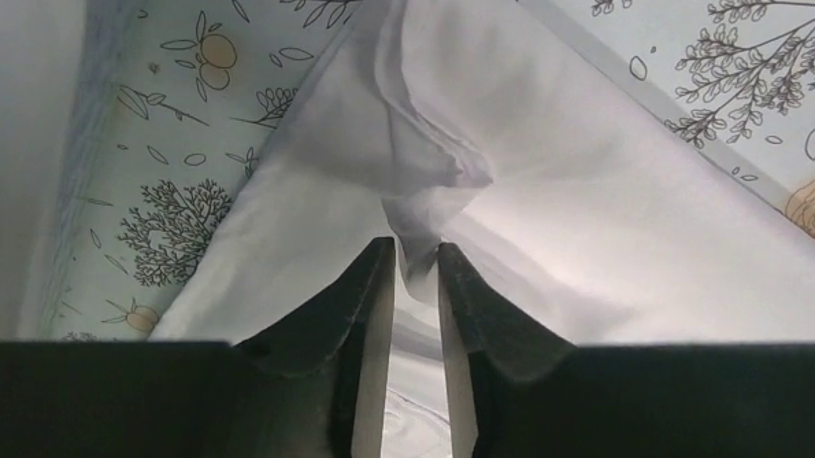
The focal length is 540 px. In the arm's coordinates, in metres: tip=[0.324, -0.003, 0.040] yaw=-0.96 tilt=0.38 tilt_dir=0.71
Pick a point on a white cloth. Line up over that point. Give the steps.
White cloth: at (449, 121)
Spot straight below the gripper: (417, 224)
Error right in the image ≈ 0.009 m
Error up in the image ≈ 0.032 m
Image right, in the arm's axes = (cos(yaw), sin(yaw)) = (cos(-0.96), sin(-0.96)) = (0.574, -0.819)
Image up, in the arm's axes = (-sin(yaw), cos(yaw)) = (0.819, 0.574)
Move = error right * image right + error up * image up = 0.009 * (0.574, -0.819) + 0.032 * (0.819, 0.574) = (0.031, 0.011) m
Goal = tip + move = (0.324, -0.003) + (0.031, 0.011) = (0.355, 0.008) m
Length of the move = sqrt(0.031^2 + 0.011^2) = 0.033 m
Lined up to begin with (within 0.02 m)? 0.033 >= 0.02, so no
